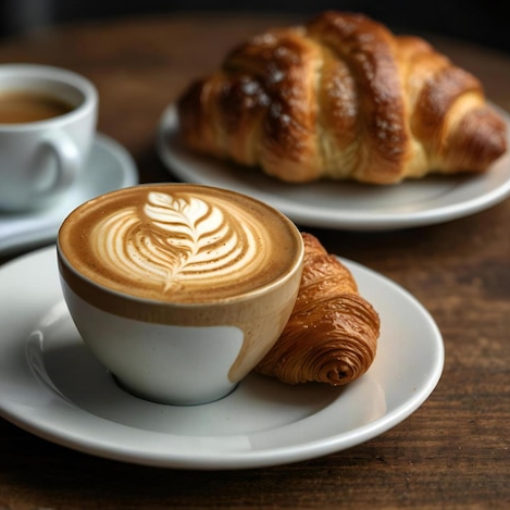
The cappuccino cup @ (178,286) is approximately 8.8 cm in width.
The estimated depth of the golden brown pastry @ (340,107) from the camera is 68.6 cm.
Of the cappuccino cup @ (178,286) and the small white cup @ (15,145), nearest the camera position is the cappuccino cup.
The estimated depth of the white saucer @ (135,430) from the camera is 48.1 cm.
